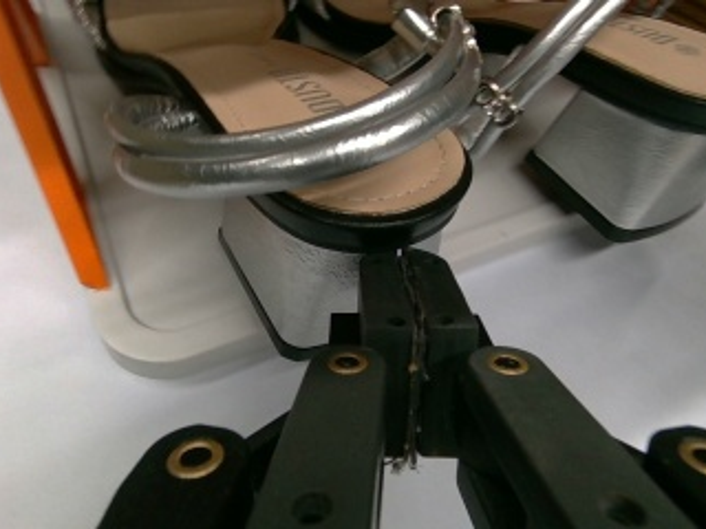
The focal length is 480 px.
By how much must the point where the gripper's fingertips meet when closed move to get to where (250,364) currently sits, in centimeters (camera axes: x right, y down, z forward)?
(-4.2, 2.3, 3.1)

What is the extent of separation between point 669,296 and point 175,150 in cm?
18.9

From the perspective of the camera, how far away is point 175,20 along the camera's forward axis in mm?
145

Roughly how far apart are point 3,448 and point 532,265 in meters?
0.176

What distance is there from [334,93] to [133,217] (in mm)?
89

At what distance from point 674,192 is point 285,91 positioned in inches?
5.22

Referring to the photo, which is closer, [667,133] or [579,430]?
[579,430]

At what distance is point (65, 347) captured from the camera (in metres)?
0.139

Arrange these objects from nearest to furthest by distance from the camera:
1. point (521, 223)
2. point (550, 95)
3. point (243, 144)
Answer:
point (243, 144), point (521, 223), point (550, 95)

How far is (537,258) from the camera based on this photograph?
7.27 inches

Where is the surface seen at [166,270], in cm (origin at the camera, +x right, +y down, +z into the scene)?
(-5.8, 0.2, 14.9)

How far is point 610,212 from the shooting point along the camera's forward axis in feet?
0.553

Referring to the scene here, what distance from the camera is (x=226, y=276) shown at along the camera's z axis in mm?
151

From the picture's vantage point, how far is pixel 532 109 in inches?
8.85

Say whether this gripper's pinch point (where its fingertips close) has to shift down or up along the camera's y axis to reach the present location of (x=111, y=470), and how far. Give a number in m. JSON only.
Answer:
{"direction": "down", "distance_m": 0.046}

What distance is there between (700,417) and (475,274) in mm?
88

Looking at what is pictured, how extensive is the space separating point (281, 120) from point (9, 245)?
0.115 metres

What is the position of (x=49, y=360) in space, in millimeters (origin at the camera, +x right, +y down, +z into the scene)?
(-86, 27, 137)

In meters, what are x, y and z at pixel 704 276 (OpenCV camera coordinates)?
(0.145, 0.005, 0.193)

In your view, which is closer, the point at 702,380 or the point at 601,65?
the point at 601,65

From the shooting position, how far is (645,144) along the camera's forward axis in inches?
5.85

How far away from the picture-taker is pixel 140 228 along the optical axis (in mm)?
156

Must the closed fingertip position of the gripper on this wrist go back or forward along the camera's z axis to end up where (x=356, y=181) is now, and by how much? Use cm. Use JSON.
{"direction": "back", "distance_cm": 2.2}

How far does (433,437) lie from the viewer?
76 mm

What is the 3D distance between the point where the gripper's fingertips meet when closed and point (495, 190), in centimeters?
9.6

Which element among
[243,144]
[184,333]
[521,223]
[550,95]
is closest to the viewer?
[243,144]
